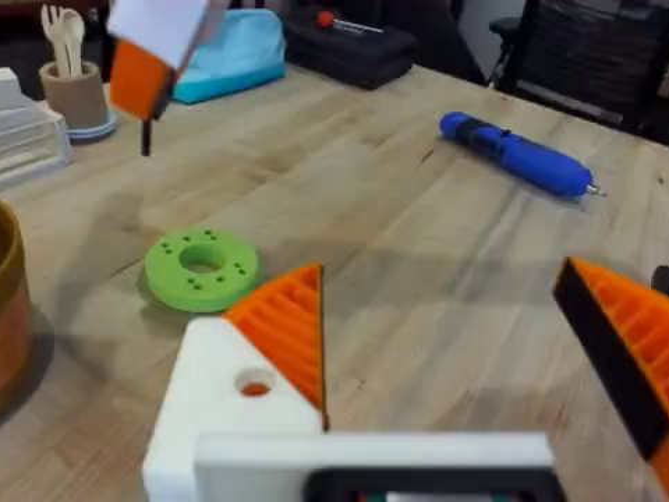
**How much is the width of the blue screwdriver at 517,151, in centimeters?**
The blue screwdriver at 517,151: about 4.4 cm.

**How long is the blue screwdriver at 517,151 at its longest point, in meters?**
I'd say 0.212 m.

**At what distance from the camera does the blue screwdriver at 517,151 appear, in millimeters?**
Approximately 615 mm.

